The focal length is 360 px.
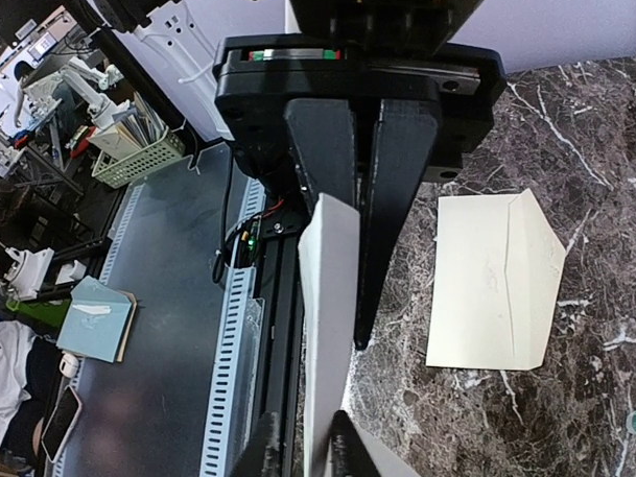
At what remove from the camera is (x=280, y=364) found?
1.346 ft

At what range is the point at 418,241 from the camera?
0.432m

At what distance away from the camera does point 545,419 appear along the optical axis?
26.7 centimetres

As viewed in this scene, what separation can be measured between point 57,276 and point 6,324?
24.9 cm

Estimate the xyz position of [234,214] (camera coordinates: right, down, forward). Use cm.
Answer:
(-14.1, -4.1, 59.3)

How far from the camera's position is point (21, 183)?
230.7 centimetres

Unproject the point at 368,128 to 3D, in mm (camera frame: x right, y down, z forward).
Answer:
(17, -37, 117)

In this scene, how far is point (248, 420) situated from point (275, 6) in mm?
609

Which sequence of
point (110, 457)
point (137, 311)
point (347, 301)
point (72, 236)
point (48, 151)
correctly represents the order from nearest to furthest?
point (347, 301) < point (110, 457) < point (137, 311) < point (72, 236) < point (48, 151)

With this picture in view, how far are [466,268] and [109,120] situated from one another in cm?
124.1

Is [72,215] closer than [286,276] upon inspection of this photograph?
No

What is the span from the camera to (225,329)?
47.3cm

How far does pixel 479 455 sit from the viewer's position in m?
0.276

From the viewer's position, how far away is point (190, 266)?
570mm

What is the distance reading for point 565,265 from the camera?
33.7cm

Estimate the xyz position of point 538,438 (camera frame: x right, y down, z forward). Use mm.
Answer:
(212, 189, 260)

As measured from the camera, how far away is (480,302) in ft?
1.174

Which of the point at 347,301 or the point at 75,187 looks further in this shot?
the point at 75,187

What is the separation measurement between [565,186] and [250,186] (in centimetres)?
49.8

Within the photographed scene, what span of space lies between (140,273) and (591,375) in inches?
27.84

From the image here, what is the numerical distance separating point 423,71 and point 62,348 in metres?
0.779

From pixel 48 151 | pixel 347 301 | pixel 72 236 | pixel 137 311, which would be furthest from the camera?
pixel 48 151

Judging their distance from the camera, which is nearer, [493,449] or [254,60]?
[254,60]
